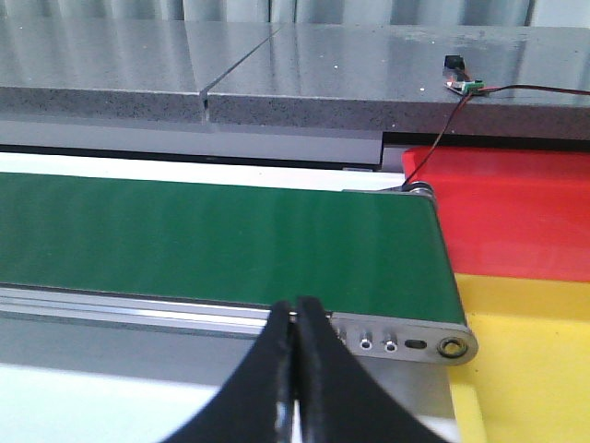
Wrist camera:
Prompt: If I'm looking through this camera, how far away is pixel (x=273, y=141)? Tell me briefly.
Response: Looks like 588 mm.

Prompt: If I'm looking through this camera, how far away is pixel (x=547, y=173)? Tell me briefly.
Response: Looks like 545 mm.

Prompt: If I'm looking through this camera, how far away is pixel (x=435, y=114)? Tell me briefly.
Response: Looks like 524 mm.

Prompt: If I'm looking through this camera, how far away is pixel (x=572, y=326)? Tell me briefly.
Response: Looks like 340 mm.

